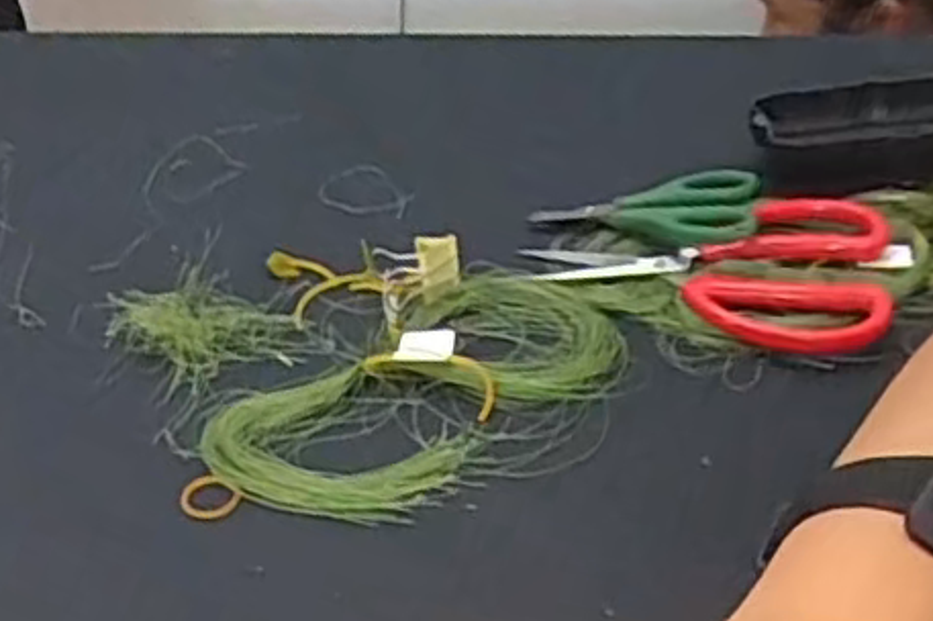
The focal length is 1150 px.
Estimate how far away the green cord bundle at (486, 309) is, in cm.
41.8
